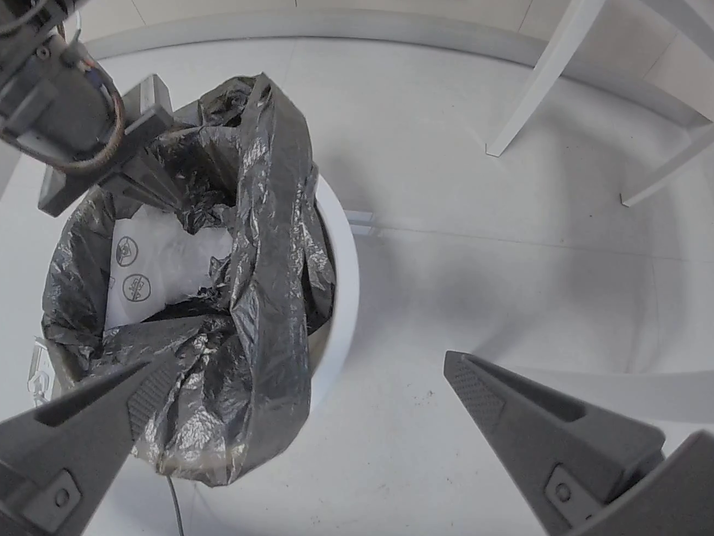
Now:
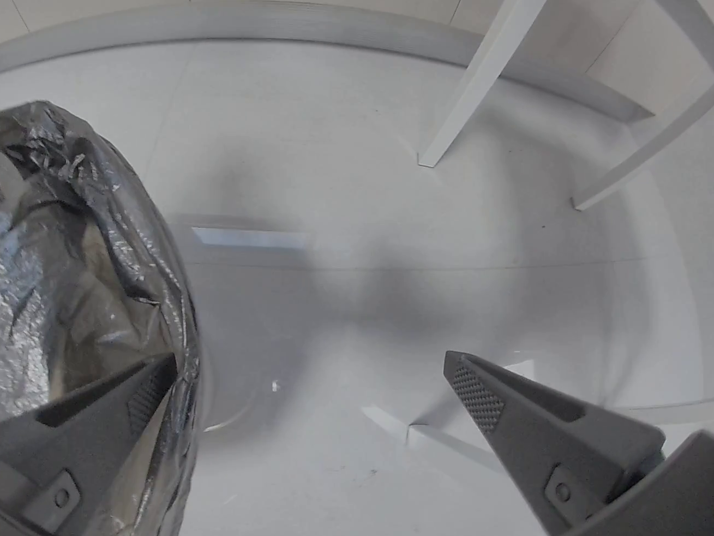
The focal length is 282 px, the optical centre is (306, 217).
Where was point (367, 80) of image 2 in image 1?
[445, 78]
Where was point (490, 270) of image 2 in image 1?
[539, 246]
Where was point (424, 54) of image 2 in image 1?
[495, 55]
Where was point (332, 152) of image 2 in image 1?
[415, 139]
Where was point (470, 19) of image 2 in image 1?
[536, 28]
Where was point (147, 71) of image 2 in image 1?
[255, 63]
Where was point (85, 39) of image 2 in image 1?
[195, 32]
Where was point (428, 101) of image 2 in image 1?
[497, 99]
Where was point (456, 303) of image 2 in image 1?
[508, 267]
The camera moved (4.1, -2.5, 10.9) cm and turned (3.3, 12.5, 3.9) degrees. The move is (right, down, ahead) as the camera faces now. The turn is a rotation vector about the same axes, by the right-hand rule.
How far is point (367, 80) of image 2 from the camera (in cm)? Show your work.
In image 1: (445, 78)
Lens distortion: too large to triangulate
Estimated depth ≈ 48.5 cm
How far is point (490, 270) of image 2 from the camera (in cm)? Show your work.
In image 1: (539, 246)
Lens distortion: too large to triangulate
Estimated depth ≈ 34.3 cm
